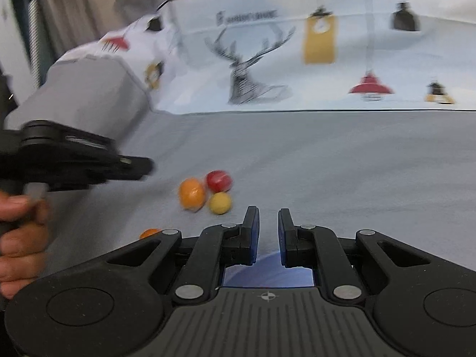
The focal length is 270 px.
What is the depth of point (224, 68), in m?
0.555
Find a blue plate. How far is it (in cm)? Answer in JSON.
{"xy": [268, 273], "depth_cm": 23.4}
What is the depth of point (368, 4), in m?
0.435
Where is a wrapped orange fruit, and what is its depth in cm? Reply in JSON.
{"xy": [191, 193], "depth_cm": 31.7}
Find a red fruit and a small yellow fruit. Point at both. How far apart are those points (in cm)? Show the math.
Red fruit: pixel (218, 181), depth ≈ 33.3 cm
Small yellow fruit: pixel (220, 202), depth ≈ 31.2 cm
Gap across the image ≈ 2.4 cm
Depth gap = 33.3 - 31.2 = 2.1 cm
Straight-line distance = √(gap across the image² + depth gap²) = √(2.4² + 2.1²) = 3.2 cm
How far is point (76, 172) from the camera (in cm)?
19.0
